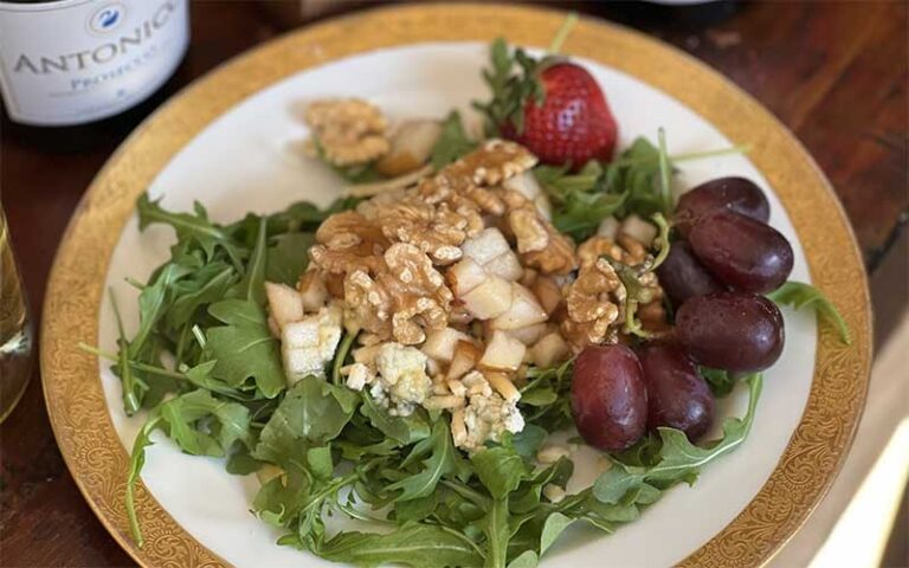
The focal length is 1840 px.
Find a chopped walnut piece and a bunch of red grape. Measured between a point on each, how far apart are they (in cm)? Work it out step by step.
Chopped walnut piece: at (477, 178), depth ≈ 52.1 cm
Bunch of red grape: at (702, 322), depth ≈ 49.1 cm
Gap across the image ≈ 7.2 cm
Depth gap = 52.1 - 49.1 = 3.0 cm
Total distance = √(gap across the image² + depth gap²) = √(7.2² + 3.0²) = 7.8 cm
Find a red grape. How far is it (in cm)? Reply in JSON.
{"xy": [732, 330], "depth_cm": 48.8}
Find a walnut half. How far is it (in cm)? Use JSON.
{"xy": [348, 130], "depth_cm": 56.5}
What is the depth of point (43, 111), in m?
0.555
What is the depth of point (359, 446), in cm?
49.4
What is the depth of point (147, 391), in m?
0.505
